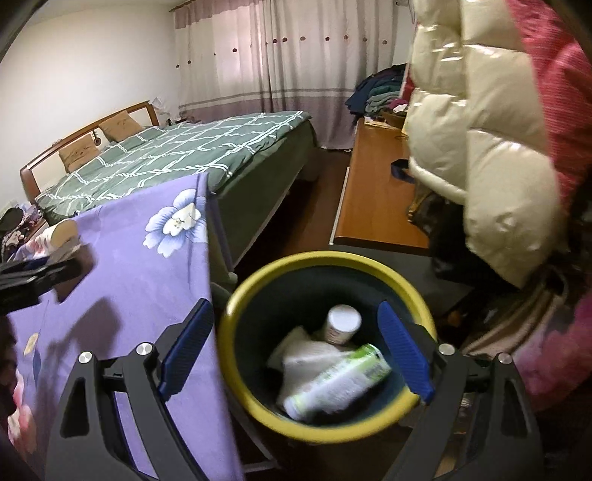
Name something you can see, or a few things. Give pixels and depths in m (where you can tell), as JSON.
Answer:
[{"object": "bin", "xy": [324, 424]}, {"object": "cream puffer jacket", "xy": [485, 145]}, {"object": "wooden desk", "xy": [372, 198], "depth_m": 0.662}, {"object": "green checked cover", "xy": [177, 153], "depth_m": 1.263}, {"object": "green-and-white bottle", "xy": [342, 382], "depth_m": 0.254}, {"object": "white cup", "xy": [342, 322], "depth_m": 0.313}]

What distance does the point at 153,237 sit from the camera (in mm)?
285

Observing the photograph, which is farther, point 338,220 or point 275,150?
point 275,150

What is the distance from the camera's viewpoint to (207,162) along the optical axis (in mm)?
965

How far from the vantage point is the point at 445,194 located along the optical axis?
23.8 centimetres

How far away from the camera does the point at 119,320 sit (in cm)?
18.0

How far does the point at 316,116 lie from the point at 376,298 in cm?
266.9

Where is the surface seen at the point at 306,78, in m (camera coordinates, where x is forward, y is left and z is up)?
(2.236, -0.125, 1.906)

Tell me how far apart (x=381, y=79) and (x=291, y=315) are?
2.309m

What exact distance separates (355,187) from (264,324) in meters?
0.561

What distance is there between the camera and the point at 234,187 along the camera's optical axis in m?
0.915

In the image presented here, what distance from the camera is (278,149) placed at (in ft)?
4.243

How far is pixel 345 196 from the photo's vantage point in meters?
0.682

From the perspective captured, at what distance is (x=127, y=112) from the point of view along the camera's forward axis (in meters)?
1.858

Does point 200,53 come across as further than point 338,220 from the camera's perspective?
Yes

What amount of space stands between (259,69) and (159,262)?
299.4 cm

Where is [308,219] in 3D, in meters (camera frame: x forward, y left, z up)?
(1.658, -0.091, 0.154)

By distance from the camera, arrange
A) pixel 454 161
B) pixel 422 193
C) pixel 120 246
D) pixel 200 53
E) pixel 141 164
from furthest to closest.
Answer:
pixel 200 53 → pixel 141 164 → pixel 422 193 → pixel 120 246 → pixel 454 161
